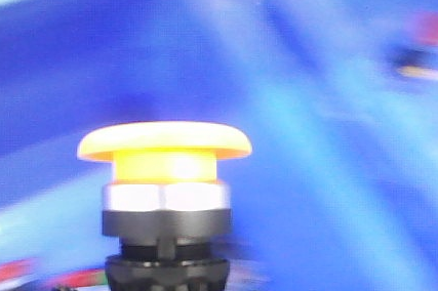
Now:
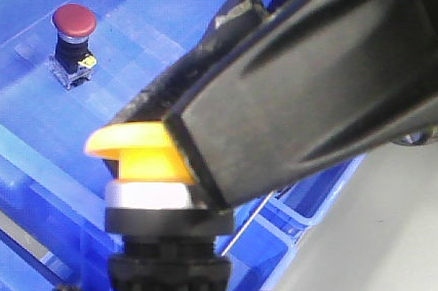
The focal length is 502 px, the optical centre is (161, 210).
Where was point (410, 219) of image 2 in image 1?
out of view
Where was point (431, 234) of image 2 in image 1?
out of view
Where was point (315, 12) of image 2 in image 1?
out of view
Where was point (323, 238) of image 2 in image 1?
out of view
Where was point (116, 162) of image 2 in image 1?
moved
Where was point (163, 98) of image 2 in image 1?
moved
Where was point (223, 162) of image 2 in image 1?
moved
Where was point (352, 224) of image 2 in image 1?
out of view
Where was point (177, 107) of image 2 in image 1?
moved
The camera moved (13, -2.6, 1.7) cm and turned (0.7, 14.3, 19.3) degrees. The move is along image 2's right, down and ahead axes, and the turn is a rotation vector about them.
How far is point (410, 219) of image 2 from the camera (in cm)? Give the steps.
Same point in image 1: out of view, so can't triangulate
Estimated depth ~ 142.4 cm
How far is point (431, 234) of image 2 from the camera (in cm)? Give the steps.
Same point in image 1: out of view, so can't triangulate
Estimated depth ~ 140.2 cm
